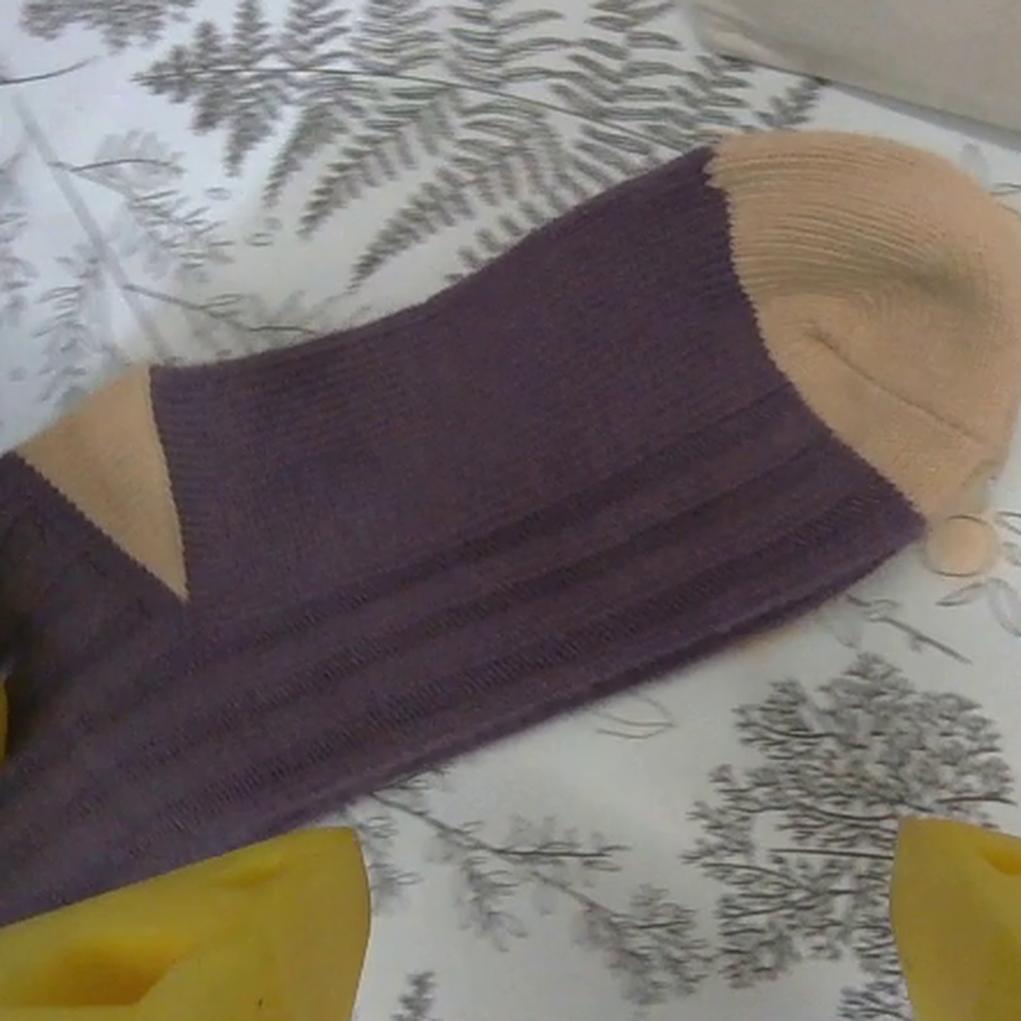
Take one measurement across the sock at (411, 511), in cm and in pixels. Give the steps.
Real size: about 8.3 cm
Edges: (342, 335), (501, 738)
Size in pixels = sqrt((501 - 342)^2 + (738 - 335)^2) = 433 px
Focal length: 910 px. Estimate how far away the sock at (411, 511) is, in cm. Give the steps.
Distance = focal length * real size / size in pixels = 910 * 8.3 / 433 = 17.4 cm
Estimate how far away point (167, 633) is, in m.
0.166
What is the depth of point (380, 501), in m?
0.167
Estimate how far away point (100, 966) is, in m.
0.071
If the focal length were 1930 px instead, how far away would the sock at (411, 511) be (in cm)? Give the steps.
Distance = focal length * real size / size in pixels = 1930 * 8.3 / 433 = 37.0 cm
